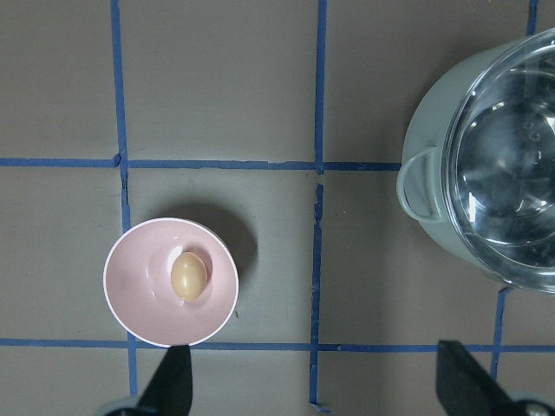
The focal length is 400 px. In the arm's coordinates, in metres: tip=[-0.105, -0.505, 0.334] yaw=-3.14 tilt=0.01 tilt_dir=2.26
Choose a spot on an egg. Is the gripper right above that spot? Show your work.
Egg: at (188, 275)
Where the gripper would land: (290, 222)
Offset right in the image ≈ -0.121 m
Offset up in the image ≈ -0.054 m
Image right, in the arm's axes = (cos(yaw), sin(yaw)) = (cos(-3.14), sin(-3.14)) = (-1.000, -0.002)
Image up, in the arm's axes = (-sin(yaw), cos(yaw)) = (0.002, -1.000)
Move = offset right × image right + offset up × image up = -0.121 × (-1.000, -0.002) + (-0.054) × (0.002, -1.000) = (0.121, 0.054) m
Goal = tip + move = (-0.105, -0.505) + (0.121, 0.054) = (0.016, -0.451) m
Distance to move = √(0.121² + 0.054²) = 0.133 m
Lined up (within 0.02 m)? 0.133 ≥ 0.02, so no
